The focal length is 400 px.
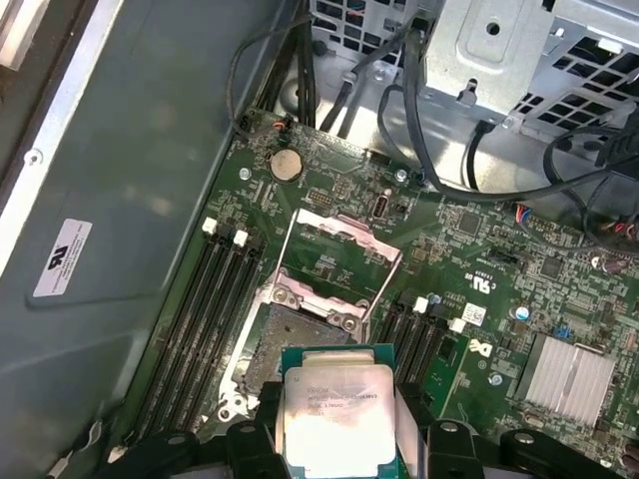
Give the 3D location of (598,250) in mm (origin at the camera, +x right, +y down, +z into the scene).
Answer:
(179, 4, 249)

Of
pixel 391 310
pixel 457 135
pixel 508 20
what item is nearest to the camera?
pixel 508 20

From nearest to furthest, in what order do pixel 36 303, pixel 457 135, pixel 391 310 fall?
pixel 36 303 → pixel 391 310 → pixel 457 135

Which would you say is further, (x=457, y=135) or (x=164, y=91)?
(x=457, y=135)

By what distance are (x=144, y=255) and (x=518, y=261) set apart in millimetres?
222

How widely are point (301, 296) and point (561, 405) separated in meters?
0.168

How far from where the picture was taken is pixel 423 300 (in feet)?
0.759

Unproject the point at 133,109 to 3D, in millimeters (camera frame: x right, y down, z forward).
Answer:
(-67, -49, 143)

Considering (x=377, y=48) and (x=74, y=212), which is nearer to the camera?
(x=74, y=212)

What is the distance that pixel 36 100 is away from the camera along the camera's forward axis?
108 millimetres

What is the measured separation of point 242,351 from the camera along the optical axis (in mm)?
248

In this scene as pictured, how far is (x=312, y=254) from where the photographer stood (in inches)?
9.95

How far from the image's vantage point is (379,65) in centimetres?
27.0

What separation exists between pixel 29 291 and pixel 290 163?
0.158 m

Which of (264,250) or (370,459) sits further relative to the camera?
(264,250)

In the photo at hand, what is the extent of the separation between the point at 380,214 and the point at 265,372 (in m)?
0.121

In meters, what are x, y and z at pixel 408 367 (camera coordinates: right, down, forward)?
(0.056, 0.076, 0.243)

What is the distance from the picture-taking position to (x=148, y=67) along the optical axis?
14.0 cm

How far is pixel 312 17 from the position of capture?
0.250 m

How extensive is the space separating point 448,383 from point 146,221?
7.10 inches

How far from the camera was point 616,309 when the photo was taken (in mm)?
246

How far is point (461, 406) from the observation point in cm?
24.4

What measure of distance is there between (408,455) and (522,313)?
0.147 meters
